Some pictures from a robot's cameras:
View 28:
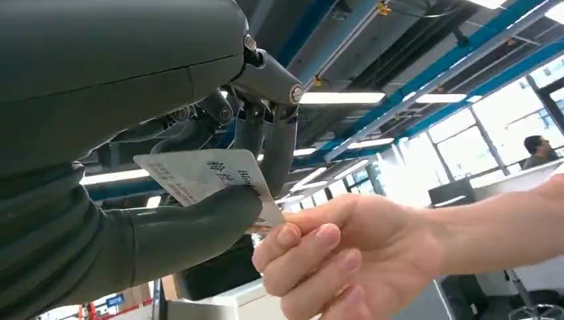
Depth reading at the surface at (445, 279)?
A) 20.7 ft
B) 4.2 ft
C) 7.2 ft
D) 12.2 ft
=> C) 7.2 ft
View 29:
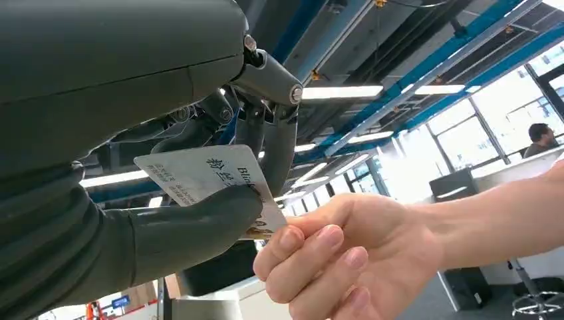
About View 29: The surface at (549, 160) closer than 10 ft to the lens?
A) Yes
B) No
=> A) Yes
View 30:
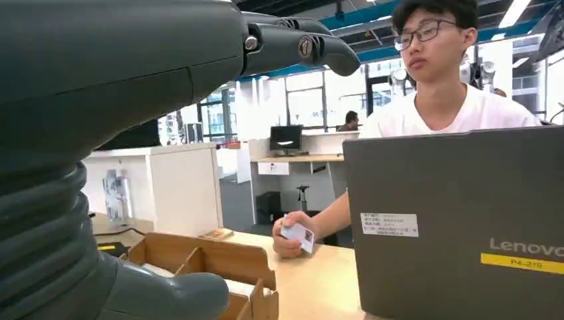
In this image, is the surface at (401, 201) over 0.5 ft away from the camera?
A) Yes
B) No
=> A) Yes
